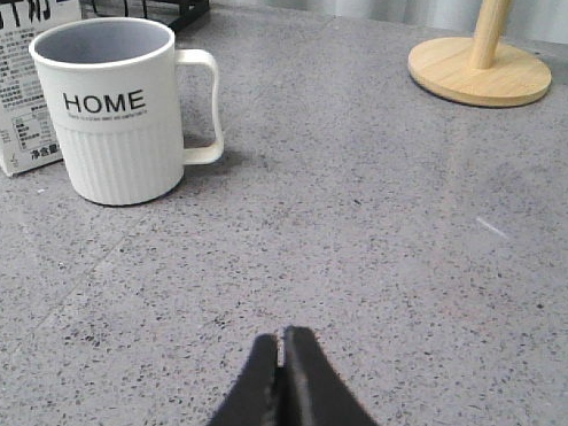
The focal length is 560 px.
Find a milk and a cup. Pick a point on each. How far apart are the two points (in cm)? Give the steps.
Milk: at (4, 60), depth ≈ 34.1 cm
Cup: at (123, 111), depth ≈ 31.6 cm
Gap in the image plane ≈ 8.6 cm
Depth gap = 34.1 − 31.6 = 2.5 cm
Distance = √(gap in the image plane² + depth gap²) = √(8.6² + 2.5²) = 9.0 cm
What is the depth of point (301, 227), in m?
0.345
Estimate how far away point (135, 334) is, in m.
0.276
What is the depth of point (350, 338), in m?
0.275
